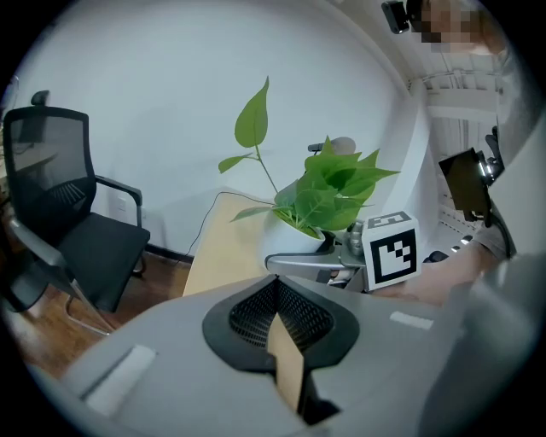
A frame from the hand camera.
Q1. Is the surface at <304, 251> more in the foreground than the surface at <300, 164>?
A1. yep

Q2. Tell me which of the surface at <288, 280> and the surface at <199, 227> sits nearer to the lens.
A2. the surface at <288, 280>

Q3. From where this photo was taken, how far away is the surface at <298, 244>? Measure in mm.
A3. 152mm

Q4. What is the Euclidean distance between the surface at <288, 280> and the surface at <199, 227>? Measure in mm.
A4. 954mm

Q5. What's the distance to the surface at <177, 175> from the camera position? Measure in mm.
A5. 687mm

